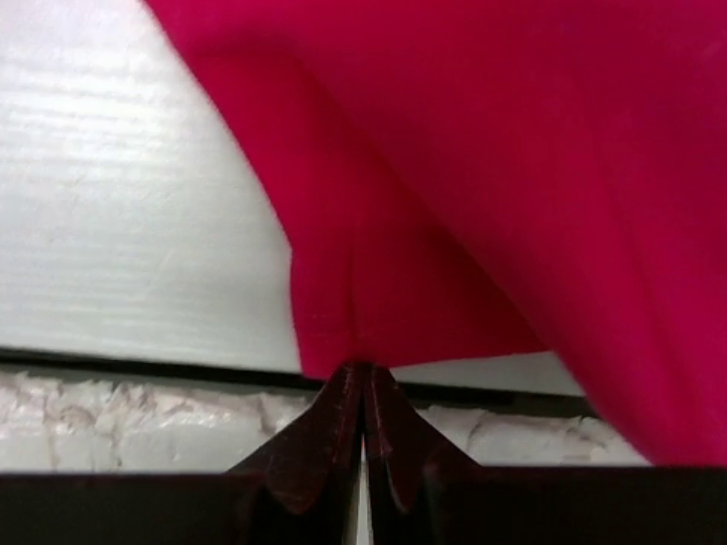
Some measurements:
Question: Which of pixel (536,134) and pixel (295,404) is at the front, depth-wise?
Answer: pixel (536,134)

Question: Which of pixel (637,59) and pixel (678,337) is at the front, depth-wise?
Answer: pixel (637,59)

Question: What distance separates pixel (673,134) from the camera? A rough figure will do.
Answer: 128 mm

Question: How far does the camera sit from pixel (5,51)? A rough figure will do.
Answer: 119 mm

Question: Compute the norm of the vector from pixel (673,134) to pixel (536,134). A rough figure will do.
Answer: 31 mm

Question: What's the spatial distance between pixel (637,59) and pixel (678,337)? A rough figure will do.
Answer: 66 mm

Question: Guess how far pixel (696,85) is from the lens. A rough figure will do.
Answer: 124 mm

